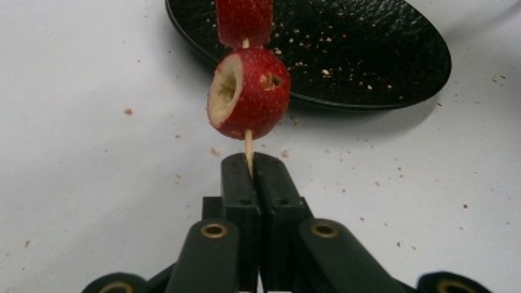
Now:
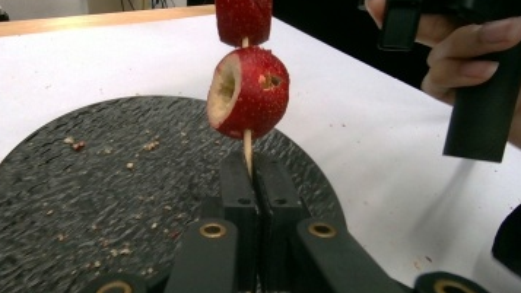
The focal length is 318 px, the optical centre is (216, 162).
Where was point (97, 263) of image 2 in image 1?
hidden
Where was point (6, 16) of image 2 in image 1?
out of view
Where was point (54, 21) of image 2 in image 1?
out of view
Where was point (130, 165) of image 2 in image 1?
hidden
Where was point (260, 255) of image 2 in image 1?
on the gripper
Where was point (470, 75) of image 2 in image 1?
out of view
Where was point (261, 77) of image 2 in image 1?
moved
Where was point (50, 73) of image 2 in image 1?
out of view
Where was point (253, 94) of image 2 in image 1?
moved
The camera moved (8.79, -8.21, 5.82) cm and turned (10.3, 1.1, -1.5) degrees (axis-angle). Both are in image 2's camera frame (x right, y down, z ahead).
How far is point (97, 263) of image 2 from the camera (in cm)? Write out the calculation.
Same point in image 1: hidden, so can't triangulate
Depth ~ 16.0 cm
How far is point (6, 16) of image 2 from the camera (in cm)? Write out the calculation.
Same point in image 1: out of view, so can't triangulate
Depth ~ 167.9 cm
